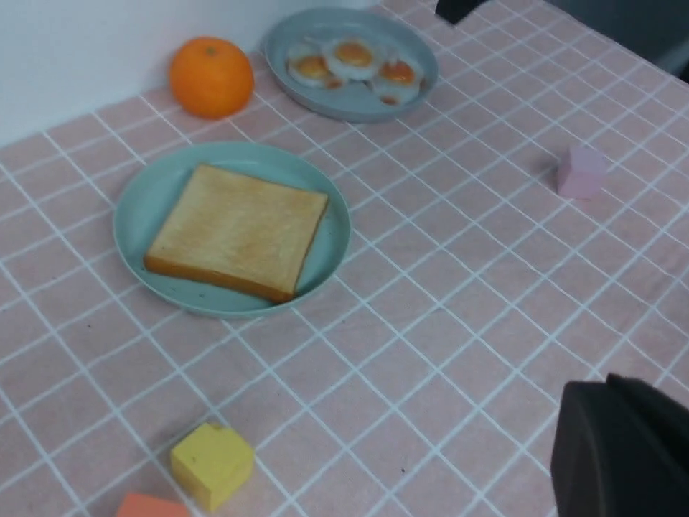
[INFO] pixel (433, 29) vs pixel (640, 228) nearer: pixel (640, 228)
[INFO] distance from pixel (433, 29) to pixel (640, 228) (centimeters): 38
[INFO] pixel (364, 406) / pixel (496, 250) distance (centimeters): 22
